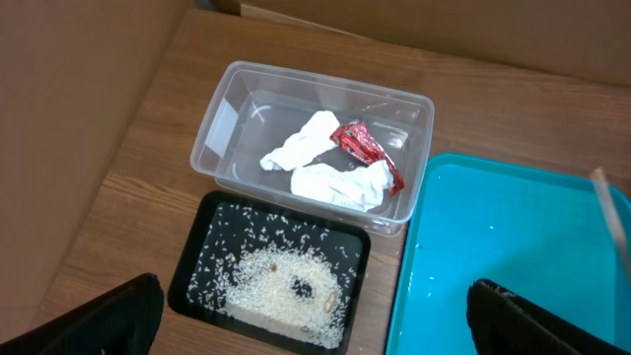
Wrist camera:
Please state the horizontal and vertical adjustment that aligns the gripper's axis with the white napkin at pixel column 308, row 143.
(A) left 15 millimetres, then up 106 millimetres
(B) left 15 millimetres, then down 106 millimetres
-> B
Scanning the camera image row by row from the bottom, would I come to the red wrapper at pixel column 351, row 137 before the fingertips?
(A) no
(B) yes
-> A
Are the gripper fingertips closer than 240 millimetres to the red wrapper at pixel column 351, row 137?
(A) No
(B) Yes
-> A
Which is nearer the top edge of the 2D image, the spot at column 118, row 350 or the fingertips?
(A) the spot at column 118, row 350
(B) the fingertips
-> B
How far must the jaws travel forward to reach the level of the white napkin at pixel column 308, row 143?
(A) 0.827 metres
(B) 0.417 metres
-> B
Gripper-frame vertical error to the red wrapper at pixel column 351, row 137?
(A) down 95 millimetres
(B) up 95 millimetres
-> A
